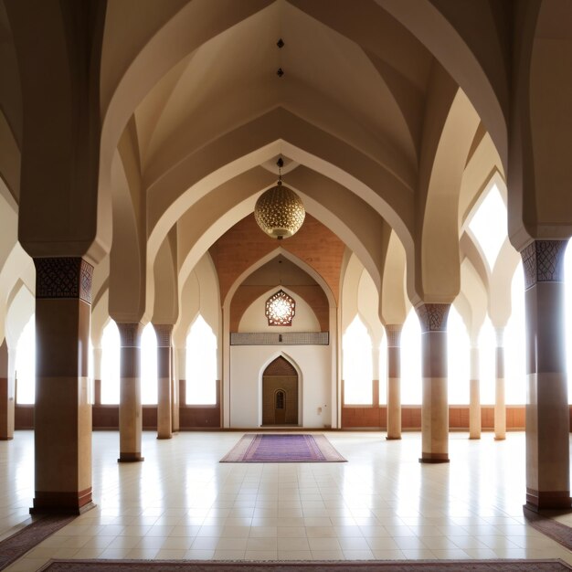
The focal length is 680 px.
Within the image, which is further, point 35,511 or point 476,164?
point 476,164

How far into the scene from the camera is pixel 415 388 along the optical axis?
53.2 feet

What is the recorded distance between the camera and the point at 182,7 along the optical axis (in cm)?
580

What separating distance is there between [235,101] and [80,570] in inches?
261

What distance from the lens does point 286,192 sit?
9.78 metres

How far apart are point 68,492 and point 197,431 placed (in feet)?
34.0

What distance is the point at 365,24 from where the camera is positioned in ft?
22.7

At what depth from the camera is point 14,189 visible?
27.6 ft

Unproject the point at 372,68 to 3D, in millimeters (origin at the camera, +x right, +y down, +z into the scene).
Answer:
(987, -2491, 7793)

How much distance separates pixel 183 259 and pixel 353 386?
637 centimetres

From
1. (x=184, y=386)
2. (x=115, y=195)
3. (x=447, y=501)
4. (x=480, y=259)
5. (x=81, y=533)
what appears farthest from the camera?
(x=184, y=386)

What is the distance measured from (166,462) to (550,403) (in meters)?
5.60

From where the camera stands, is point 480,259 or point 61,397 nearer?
point 61,397

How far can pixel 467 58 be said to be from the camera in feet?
17.9

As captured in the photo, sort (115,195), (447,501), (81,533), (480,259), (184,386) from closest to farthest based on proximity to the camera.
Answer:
(81,533) < (447,501) < (115,195) < (480,259) < (184,386)

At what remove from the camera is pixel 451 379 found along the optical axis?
16.1m

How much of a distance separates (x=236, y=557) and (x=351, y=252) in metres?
12.1

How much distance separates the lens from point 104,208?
5750 mm

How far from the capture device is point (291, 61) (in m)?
8.53

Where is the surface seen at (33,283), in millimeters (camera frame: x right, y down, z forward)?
(-5005, -45, 13508)

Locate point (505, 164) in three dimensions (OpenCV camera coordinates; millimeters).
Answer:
(1767, -974, 5484)

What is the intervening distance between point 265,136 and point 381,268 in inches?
142

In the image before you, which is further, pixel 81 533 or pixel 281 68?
pixel 281 68
